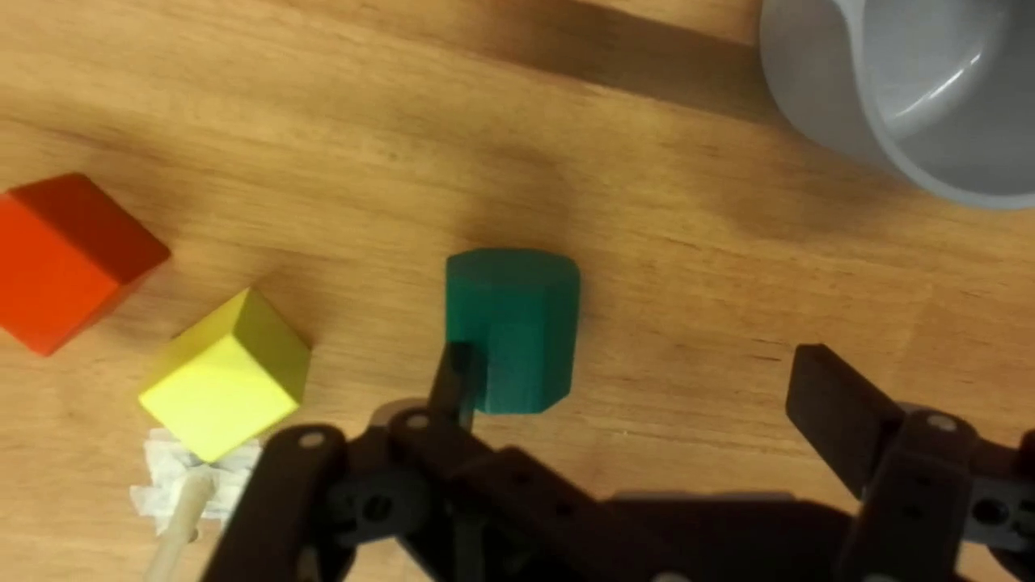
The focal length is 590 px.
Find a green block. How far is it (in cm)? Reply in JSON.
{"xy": [521, 315], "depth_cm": 15.5}
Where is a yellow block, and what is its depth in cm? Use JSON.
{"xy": [223, 375], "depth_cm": 16.2}
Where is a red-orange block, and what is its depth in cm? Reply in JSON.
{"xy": [73, 259], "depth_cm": 14.7}
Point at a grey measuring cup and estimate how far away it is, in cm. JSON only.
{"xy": [816, 90], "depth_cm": 13.9}
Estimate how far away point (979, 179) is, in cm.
13.7
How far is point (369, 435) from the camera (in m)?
0.12
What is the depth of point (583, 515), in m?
0.08
